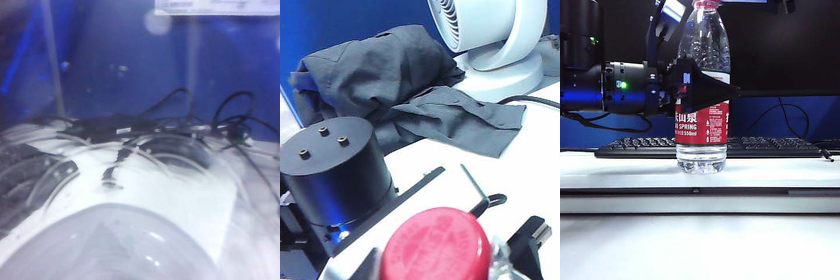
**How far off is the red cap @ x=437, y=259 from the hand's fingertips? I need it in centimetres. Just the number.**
0.5

